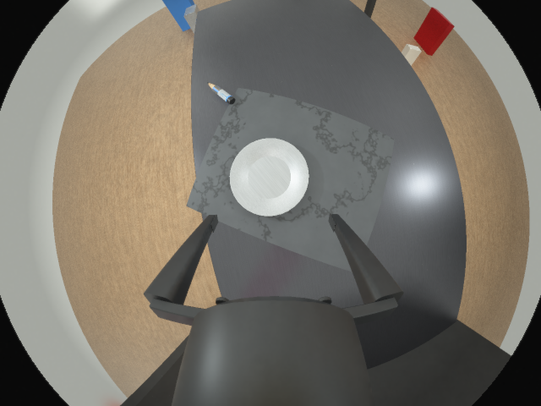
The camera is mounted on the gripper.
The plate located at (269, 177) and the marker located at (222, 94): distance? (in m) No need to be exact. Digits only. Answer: 0.24
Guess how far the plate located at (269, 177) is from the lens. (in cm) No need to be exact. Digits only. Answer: 35
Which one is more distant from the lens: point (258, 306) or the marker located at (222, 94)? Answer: marker located at (222, 94)
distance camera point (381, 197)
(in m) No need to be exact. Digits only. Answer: 0.33
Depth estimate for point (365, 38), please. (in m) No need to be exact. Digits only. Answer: 0.35
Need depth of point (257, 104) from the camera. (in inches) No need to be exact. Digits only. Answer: 15
